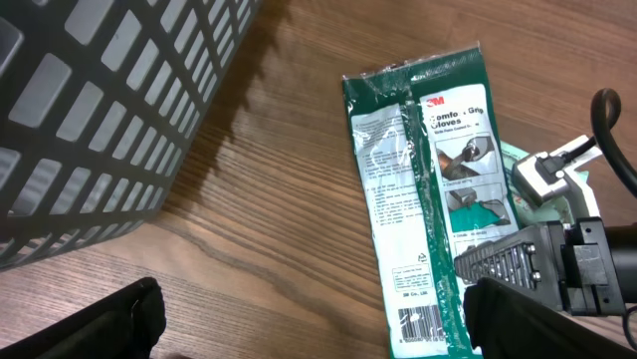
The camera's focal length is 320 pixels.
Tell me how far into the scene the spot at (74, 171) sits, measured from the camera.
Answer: It's roughly 15.6 cm from the lens.
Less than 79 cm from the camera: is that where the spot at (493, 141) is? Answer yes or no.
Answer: Yes.
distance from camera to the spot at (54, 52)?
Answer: The camera is 11.5 cm from the spot at (54, 52).
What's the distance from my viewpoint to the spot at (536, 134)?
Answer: Close to 34.7 cm.
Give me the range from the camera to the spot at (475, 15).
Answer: About 36.4 cm.
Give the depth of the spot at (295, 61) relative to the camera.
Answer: Maybe 34.3 cm.
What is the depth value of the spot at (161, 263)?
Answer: Maybe 30.7 cm.
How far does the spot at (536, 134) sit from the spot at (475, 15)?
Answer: Estimated: 15.0 cm.
